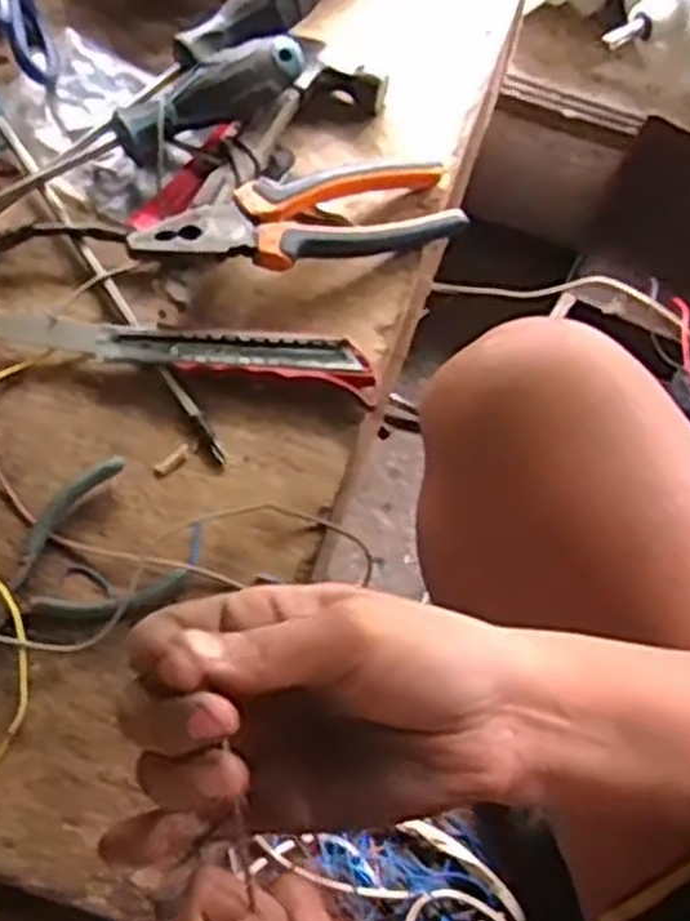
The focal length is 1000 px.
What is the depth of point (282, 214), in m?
0.54
